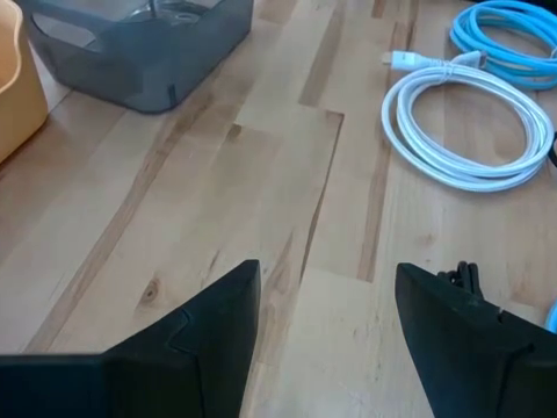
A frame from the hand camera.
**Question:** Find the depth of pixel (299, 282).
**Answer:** approximately 235 mm

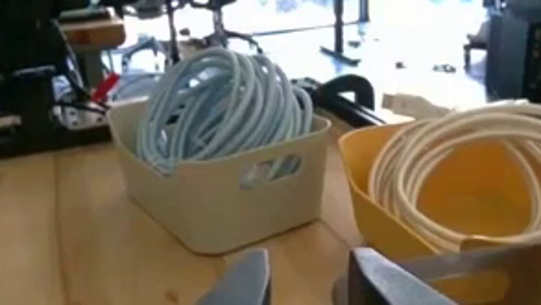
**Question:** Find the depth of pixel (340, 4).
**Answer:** approximately 4490 mm

